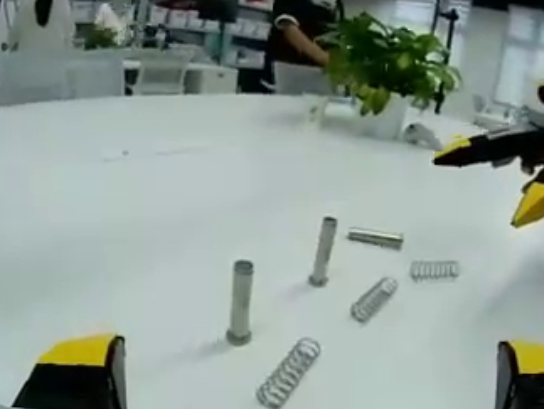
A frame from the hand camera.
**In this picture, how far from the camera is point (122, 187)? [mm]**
434 mm

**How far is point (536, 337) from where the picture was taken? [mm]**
228 mm

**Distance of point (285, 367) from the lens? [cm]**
20.6 cm

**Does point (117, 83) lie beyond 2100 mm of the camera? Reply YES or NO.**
NO

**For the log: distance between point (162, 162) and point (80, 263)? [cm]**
28.7 cm

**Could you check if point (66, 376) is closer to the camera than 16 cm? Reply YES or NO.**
YES

